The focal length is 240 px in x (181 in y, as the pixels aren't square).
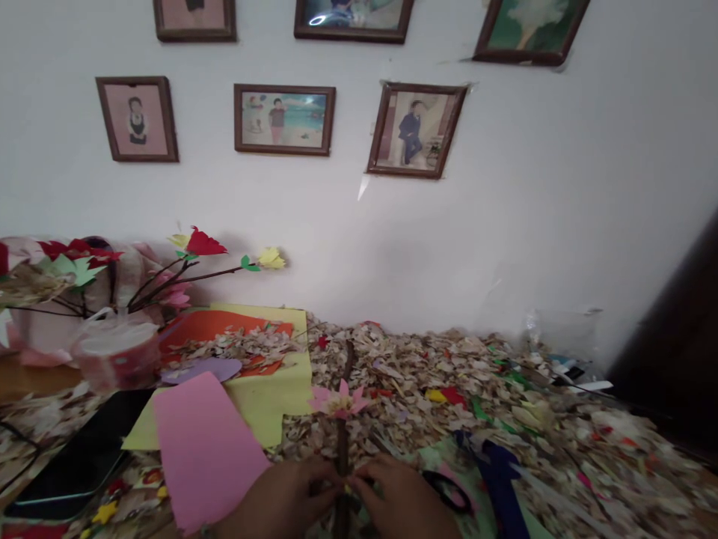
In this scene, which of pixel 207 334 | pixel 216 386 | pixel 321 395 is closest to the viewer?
pixel 216 386

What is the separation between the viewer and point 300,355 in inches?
19.48

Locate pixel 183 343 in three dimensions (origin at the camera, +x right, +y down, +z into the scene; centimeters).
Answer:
(-38.6, 21.4, 47.9)

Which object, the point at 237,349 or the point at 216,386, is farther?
the point at 237,349

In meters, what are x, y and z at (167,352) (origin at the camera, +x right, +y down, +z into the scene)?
(-0.399, 0.231, 0.450)

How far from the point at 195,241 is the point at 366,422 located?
50.9 centimetres

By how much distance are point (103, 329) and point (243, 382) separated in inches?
9.82

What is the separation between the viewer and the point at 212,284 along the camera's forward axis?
0.563 m

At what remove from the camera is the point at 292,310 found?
1.987 ft

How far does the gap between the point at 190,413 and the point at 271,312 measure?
1.020 ft

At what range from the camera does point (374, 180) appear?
51.4 centimetres

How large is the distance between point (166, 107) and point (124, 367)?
25.38 inches

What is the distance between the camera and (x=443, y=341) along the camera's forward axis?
0.638m

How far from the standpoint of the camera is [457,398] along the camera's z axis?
0.455 metres

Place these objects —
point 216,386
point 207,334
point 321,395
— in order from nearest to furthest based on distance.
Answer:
1. point 216,386
2. point 321,395
3. point 207,334

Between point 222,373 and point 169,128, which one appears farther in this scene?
point 169,128

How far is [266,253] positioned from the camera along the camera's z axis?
528 millimetres

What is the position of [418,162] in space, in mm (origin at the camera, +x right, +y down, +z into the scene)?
(117, -284, 494)

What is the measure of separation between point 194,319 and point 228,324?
0.092m

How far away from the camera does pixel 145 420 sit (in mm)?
290

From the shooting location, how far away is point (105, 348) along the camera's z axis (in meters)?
0.296

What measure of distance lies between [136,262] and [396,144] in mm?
612
